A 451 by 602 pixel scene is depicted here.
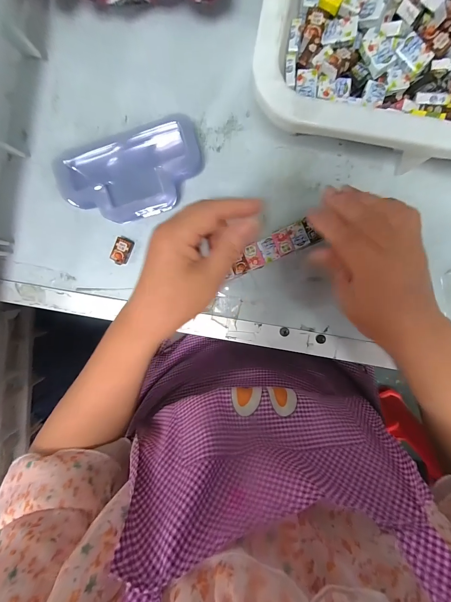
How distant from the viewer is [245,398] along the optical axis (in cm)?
22.6

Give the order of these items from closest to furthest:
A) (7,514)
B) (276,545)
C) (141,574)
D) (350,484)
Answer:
1. (141,574)
2. (276,545)
3. (350,484)
4. (7,514)

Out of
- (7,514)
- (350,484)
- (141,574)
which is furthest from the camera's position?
(7,514)

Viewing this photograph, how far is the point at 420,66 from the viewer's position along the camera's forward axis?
0.667ft

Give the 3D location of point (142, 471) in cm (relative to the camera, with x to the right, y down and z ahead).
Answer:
(-5.8, 12.0, 18.9)

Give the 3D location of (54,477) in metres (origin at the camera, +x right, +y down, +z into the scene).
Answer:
(-0.136, 0.140, 0.212)

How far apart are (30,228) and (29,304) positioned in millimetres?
83

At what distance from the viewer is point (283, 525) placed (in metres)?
0.164

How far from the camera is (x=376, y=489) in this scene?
0.582ft

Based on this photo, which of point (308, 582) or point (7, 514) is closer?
point (308, 582)

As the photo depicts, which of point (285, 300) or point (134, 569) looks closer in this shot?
point (134, 569)

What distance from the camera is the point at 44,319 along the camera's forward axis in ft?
1.730

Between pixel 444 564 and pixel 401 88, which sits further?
pixel 401 88

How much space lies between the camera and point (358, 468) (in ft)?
0.624

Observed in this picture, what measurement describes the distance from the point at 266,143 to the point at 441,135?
144 millimetres

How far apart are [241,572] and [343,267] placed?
20.3 centimetres

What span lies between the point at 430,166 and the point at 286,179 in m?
0.137

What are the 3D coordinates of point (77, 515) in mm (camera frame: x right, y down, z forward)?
(-113, 163, 203)

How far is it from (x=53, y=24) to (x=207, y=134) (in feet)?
0.630

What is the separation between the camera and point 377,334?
0.226 metres

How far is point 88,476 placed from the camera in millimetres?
221

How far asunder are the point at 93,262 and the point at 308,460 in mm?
281

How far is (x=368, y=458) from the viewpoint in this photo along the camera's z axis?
0.195m
